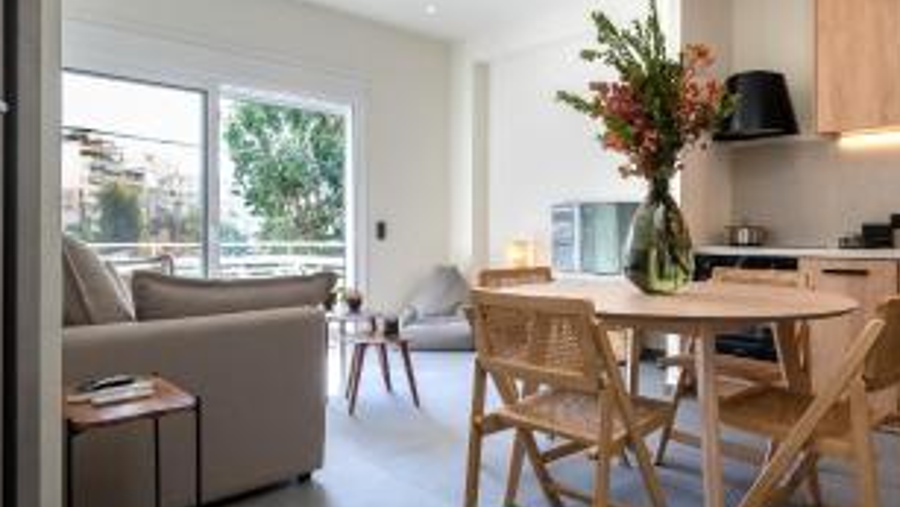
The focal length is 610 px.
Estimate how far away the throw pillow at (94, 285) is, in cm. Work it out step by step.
Edge pixels: (68, 233), (68, 326)
Physical size ≈ 31.8 cm
Apparent size = 326 - 233 = 93 px
Depth = focal length * physical size / apparent size = 610 * 31.8 / 93 = 208.6 cm
